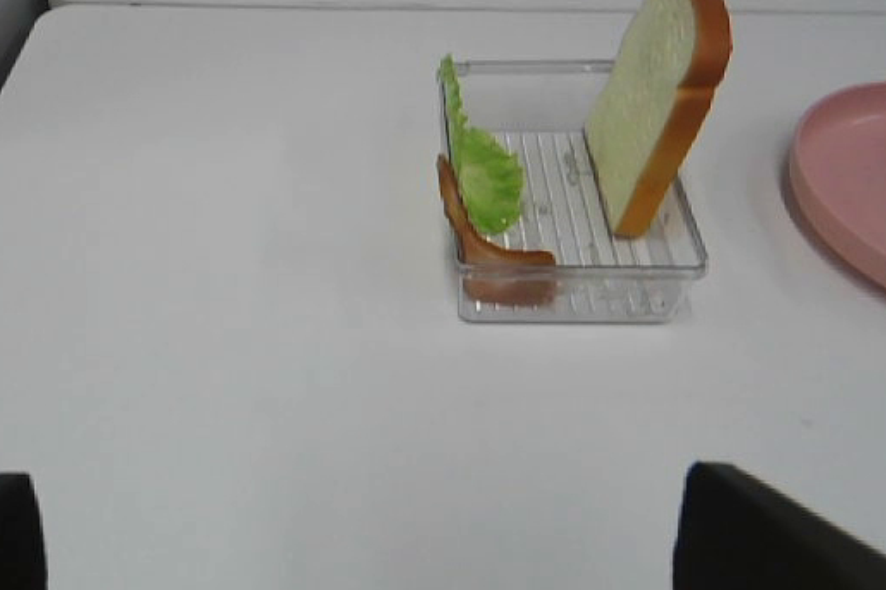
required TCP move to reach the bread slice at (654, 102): Right: 17 centimetres, up: 1 centimetre, forward: 39 centimetres.
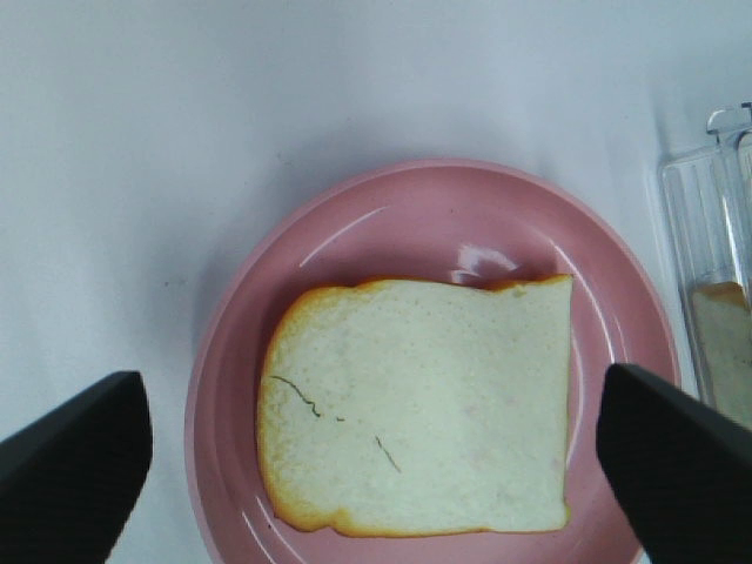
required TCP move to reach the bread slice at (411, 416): Right: 2 centimetres, down: 7 centimetres, forward: 10 centimetres.
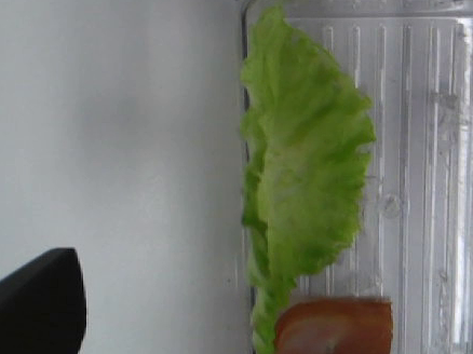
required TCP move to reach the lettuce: Right: 1 centimetre, up: 0 centimetres, forward: 10 centimetres.
